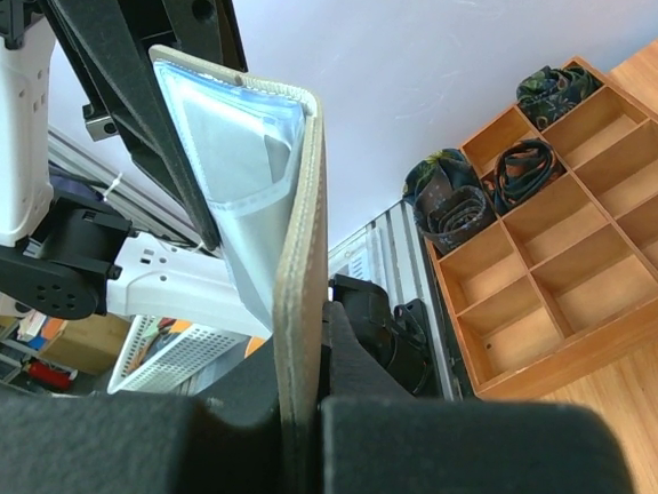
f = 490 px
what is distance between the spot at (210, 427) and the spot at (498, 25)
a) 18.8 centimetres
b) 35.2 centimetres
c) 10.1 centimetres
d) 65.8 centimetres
d
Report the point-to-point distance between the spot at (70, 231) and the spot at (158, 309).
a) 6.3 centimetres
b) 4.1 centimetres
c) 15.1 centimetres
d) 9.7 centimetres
d
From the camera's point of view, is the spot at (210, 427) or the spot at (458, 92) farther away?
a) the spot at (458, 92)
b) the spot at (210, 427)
a
